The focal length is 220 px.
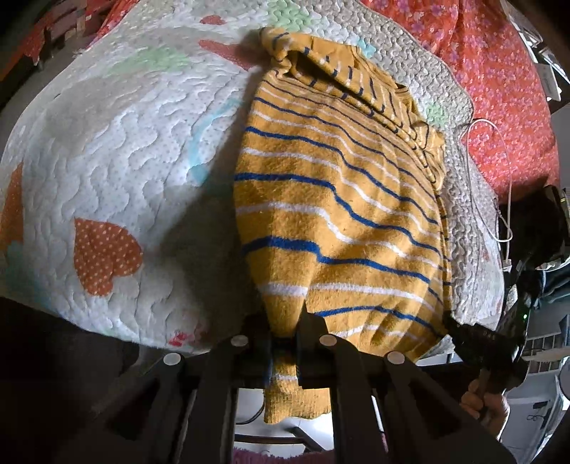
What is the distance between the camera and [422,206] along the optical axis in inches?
8.43

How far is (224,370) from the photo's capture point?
0.063 metres

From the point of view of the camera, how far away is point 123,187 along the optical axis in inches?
4.55

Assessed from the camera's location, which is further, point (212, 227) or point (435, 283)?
point (435, 283)

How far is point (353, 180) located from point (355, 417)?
16.1 centimetres

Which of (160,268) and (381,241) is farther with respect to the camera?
(381,241)

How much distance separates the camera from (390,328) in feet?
0.579

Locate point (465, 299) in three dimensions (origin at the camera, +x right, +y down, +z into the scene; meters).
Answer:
(0.365, 0.120, 0.311)

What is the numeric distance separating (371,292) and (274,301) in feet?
0.315

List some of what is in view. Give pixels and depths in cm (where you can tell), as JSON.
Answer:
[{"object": "quilted bed cover", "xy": [118, 149], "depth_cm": 11.3}, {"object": "red floral bedspread", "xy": [499, 89]}, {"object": "white cable", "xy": [506, 185]}, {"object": "small yellow sweater", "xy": [338, 199], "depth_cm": 14.6}]

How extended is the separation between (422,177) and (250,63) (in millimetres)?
265

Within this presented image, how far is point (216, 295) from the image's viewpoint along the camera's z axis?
0.465ft

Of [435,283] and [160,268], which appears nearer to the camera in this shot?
[160,268]

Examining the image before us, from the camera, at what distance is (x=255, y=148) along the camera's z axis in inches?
5.50

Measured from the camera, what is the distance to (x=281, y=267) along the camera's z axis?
105 millimetres

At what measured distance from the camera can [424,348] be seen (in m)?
0.218

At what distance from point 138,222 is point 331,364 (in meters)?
0.137

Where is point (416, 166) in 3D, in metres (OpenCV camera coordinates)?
(0.183, -0.100, 0.246)
